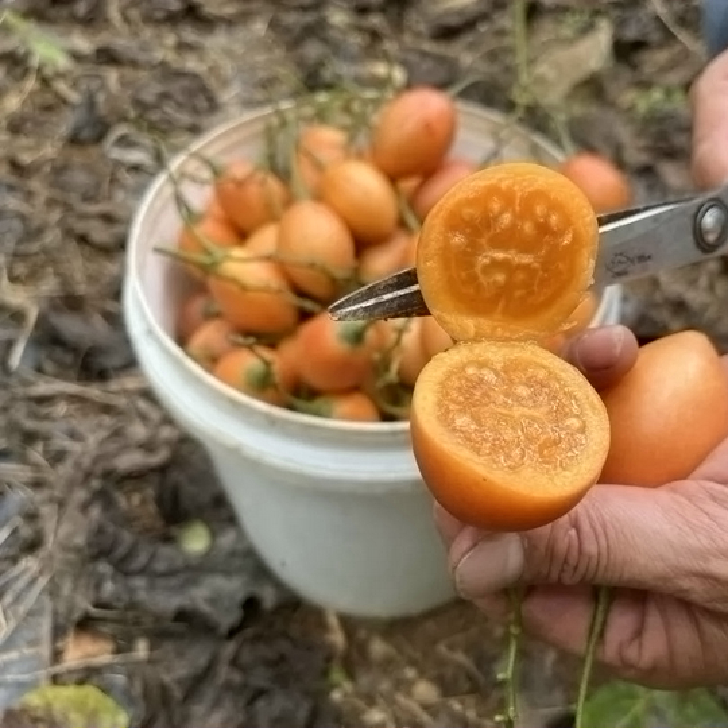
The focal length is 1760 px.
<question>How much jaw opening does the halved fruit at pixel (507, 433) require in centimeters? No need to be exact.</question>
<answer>roughly 4 cm</answer>
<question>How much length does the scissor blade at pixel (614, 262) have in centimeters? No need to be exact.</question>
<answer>Around 9 cm long.</answer>
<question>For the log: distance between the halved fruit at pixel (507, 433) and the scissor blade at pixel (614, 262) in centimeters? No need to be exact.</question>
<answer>Around 7 cm, point to point.</answer>
